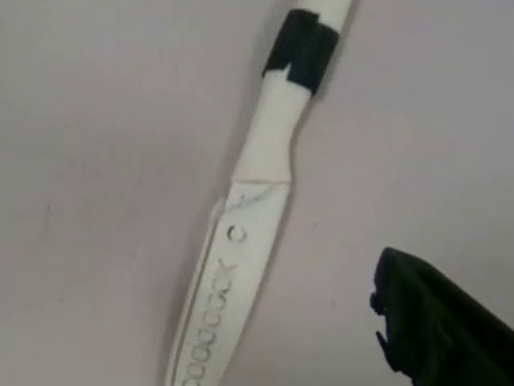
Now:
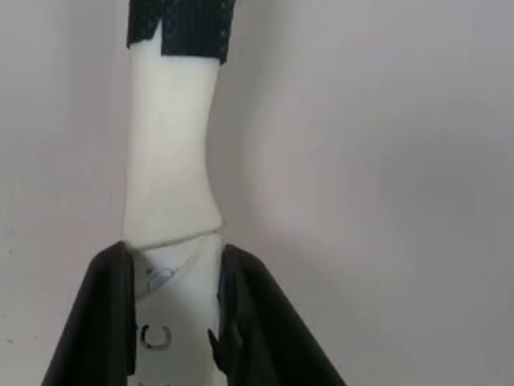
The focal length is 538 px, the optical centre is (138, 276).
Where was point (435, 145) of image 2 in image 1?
[462, 123]
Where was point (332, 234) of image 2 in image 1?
[379, 187]
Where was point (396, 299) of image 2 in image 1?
[430, 240]
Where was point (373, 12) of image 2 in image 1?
[413, 26]
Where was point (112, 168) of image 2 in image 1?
[214, 133]
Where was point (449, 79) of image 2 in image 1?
[472, 75]
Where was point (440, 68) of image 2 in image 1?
[465, 66]
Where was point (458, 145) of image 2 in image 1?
[480, 123]
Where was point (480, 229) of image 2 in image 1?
[498, 188]
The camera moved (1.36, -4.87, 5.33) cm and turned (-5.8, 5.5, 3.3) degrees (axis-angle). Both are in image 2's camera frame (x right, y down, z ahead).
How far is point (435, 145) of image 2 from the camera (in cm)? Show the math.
Match in image 1: (462, 123)
Lens distortion: small
With the camera's turn undone = (462, 123) rotated by (5.8, -5.5, -3.3) degrees = (395, 55)
Disparity in y = 55 − 145 = -90 px
Pixels from centre = 55 − 276 = -221 px
Depth = (focal length × move down − pixels from centre × move ahead) ÷ disparity = (538 × (-4.87) − (-221) × 5.33) ÷ (-90) = (-2620.06 − (-1177.93)) ÷ (-90) = -1442.13 ÷ (-90) = 16.0 cm
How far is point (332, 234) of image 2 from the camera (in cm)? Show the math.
Match in image 1: (379, 187)
Lens distortion: small
With the camera's turn undone = (379, 187) rotated by (5.8, -5.5, -3.3) degrees = (317, 122)
Disparity in y = 122 − 234 = -112 px
Pixels from centre = 122 − 276 = -154 px
Depth = (focal length × move down − pixels from centre × move ahead) ÷ disparity = (538 × (-4.87) − (-154) × 5.33) ÷ (-112) = (-2620.06 − (-820.82)) ÷ (-112) = -1799.24 ÷ (-112) = 16.1 cm
